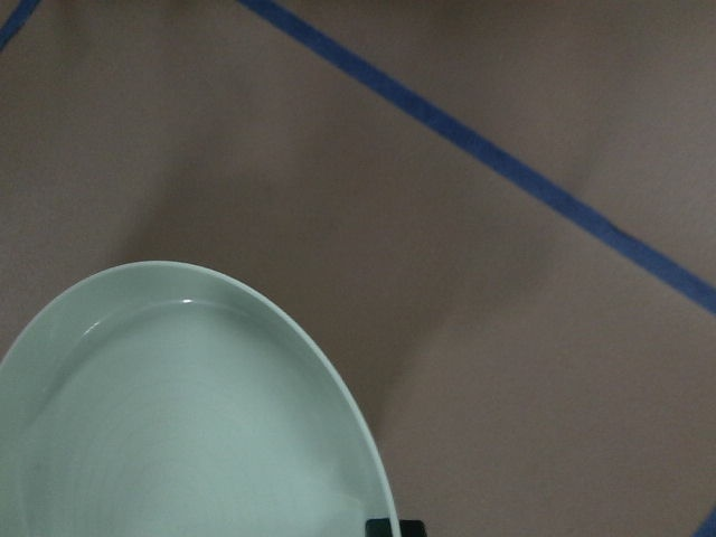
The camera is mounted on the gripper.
Which of point (672, 489) or point (194, 176) is the shorter distance from the camera? Answer: point (672, 489)
Can you tell how much farther the camera is from point (87, 251) than from point (152, 279)? Answer: about 1.9 inches
Tell me the distance between the camera and the plate at (168, 414). Answer: about 7.9 inches
Less than 4 inches from the camera: is that where point (47, 203) is? (Y/N) Answer: N
Could you estimate how far point (453, 342) is from the camera? Answer: about 9.1 inches
Judging from the image, how far is point (194, 176) from point (152, 279)? Answer: about 2.6 inches
Estimate the distance that separates point (47, 203) and the plate at (168, 414). Answer: about 5.4 inches
